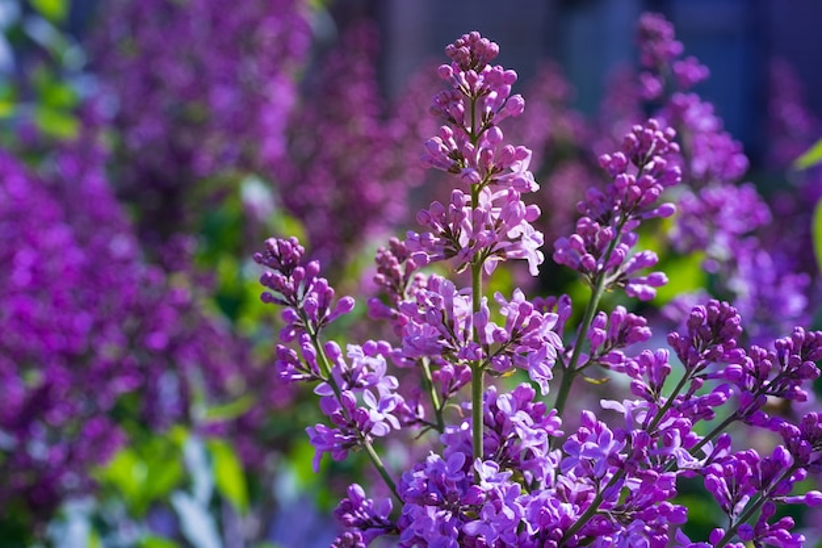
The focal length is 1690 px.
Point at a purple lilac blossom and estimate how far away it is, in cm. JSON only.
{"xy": [720, 195], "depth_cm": 71.1}
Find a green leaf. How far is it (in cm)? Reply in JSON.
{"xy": [229, 473], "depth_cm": 94.7}
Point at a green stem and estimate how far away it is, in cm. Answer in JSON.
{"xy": [477, 364], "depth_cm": 49.8}
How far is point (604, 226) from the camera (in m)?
0.527
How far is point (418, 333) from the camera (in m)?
0.505
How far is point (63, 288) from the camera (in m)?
0.869
